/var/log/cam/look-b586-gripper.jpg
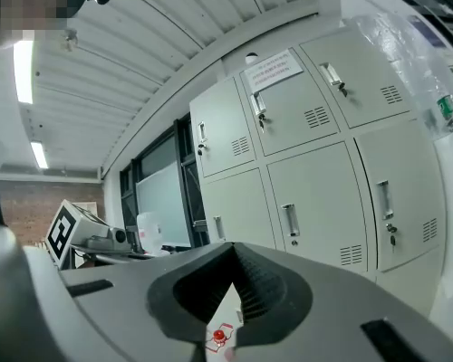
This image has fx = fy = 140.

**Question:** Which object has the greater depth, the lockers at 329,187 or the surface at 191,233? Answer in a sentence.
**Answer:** I think the surface at 191,233.

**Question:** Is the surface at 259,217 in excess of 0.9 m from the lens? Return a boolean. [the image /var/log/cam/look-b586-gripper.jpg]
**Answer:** False

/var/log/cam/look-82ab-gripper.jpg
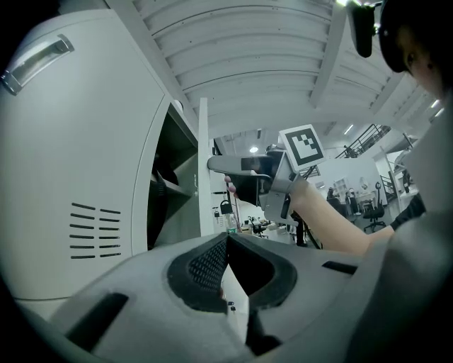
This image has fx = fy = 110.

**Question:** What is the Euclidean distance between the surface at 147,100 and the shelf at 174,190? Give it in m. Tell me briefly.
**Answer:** About 0.262 m, straight-line.

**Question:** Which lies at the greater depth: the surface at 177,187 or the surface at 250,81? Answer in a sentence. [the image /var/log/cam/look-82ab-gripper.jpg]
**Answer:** The surface at 250,81 is the farther one.

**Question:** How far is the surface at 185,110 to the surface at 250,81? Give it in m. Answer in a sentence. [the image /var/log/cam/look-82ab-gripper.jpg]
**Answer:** That's roughly 0.872 m.

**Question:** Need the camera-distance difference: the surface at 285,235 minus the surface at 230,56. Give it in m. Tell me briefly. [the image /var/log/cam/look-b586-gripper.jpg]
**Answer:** About -0.709 m.

